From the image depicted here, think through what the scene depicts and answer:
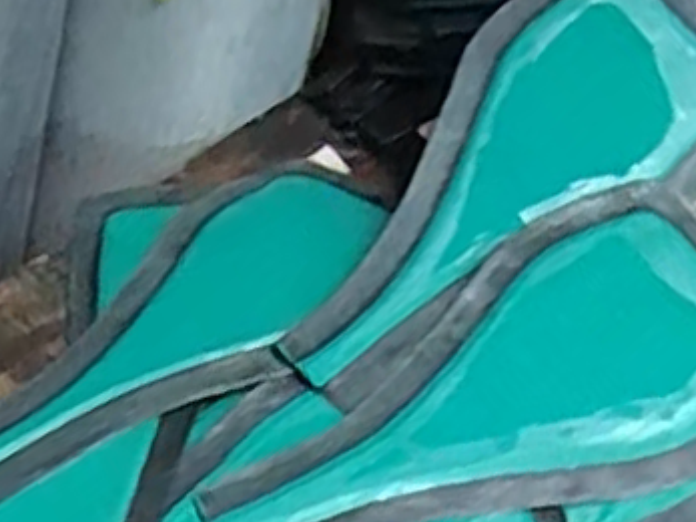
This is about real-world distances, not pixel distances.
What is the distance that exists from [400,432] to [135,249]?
0.14 m

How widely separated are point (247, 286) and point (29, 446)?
10.6cm

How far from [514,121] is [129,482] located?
0.20 metres

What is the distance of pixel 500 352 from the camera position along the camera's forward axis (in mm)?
431

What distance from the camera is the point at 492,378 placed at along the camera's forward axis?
0.42m

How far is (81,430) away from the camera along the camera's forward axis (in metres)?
0.40

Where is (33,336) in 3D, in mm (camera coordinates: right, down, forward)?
(-120, 29, 444)

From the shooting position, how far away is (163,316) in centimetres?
44.4

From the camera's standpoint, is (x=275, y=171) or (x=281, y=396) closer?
(x=281, y=396)

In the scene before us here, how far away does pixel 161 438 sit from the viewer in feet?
1.33

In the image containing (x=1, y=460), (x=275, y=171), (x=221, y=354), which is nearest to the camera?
(x=1, y=460)

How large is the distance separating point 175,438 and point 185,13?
7.84 inches

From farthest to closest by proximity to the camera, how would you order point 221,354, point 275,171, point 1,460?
1. point 275,171
2. point 221,354
3. point 1,460

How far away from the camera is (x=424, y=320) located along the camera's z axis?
0.44m

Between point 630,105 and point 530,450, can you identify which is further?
point 630,105

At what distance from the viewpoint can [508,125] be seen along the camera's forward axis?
465 mm

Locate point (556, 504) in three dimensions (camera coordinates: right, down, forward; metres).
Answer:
(0.070, 0.082, 0.408)

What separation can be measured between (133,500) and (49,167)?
0.23 meters

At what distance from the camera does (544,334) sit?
1.424 ft

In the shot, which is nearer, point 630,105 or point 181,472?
point 181,472

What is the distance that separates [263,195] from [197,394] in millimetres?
109

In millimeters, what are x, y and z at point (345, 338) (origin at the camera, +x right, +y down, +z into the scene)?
(-1, 28, 434)

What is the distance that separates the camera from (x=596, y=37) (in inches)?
18.64
